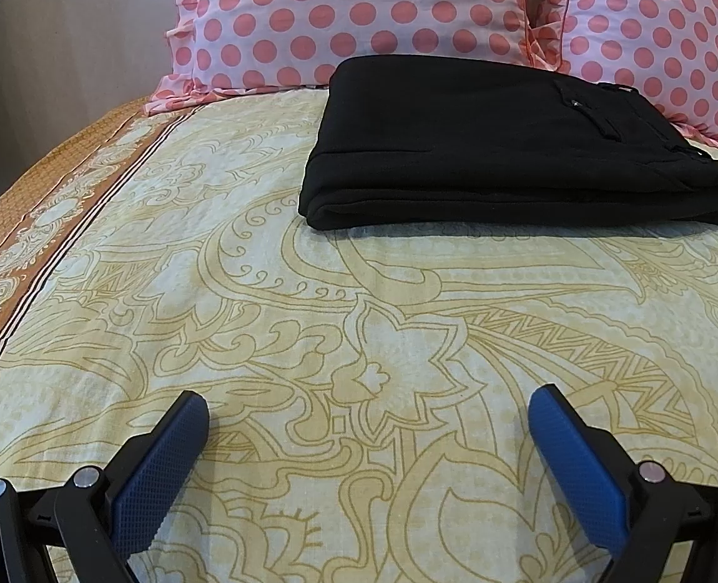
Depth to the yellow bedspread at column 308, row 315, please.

143 mm.

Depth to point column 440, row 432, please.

108 mm.

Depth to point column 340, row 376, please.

124 mm.

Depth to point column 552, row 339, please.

129 mm.

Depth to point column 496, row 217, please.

174 mm.

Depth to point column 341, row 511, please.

92 mm.

